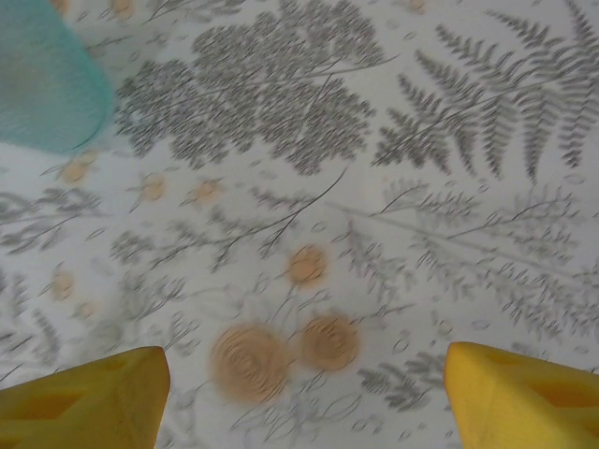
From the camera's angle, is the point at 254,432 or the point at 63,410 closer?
the point at 63,410

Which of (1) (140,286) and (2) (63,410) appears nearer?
(2) (63,410)

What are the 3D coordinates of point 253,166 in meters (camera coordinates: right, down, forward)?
(-0.026, -0.031, 0.197)

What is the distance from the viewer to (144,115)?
20.5 cm

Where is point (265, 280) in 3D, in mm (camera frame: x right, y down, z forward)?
(-19, 28, 186)

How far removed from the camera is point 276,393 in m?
0.176

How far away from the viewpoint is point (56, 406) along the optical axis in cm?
7.1

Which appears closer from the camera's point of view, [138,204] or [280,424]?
[280,424]

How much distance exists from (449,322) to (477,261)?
33 millimetres

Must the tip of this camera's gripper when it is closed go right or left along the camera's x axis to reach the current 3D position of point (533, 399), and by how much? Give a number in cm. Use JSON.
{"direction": "right", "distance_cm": 3.9}

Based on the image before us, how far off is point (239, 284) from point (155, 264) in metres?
0.046

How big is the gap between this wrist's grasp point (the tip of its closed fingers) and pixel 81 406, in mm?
50

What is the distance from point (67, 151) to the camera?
0.203 meters

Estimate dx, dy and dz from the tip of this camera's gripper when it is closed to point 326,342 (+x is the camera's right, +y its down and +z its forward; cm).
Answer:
(1.1, 2.3, 8.6)

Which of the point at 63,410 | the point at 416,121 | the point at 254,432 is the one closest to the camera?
the point at 63,410

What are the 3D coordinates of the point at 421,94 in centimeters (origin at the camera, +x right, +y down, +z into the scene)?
(6.5, -7.1, 19.9)

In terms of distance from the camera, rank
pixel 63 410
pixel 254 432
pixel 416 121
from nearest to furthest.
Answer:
pixel 63 410
pixel 254 432
pixel 416 121

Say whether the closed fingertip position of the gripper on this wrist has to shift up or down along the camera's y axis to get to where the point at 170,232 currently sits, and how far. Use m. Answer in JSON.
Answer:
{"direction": "up", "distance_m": 0.031}

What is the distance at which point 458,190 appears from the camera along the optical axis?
7.42 inches

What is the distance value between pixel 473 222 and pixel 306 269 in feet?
0.289

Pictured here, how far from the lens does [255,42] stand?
0.210 m

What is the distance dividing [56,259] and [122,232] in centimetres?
3.8

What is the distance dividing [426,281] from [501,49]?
13.6 centimetres

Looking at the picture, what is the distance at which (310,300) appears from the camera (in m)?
0.183

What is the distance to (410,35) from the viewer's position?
205 millimetres

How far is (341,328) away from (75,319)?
0.449 ft

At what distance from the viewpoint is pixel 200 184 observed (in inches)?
7.74
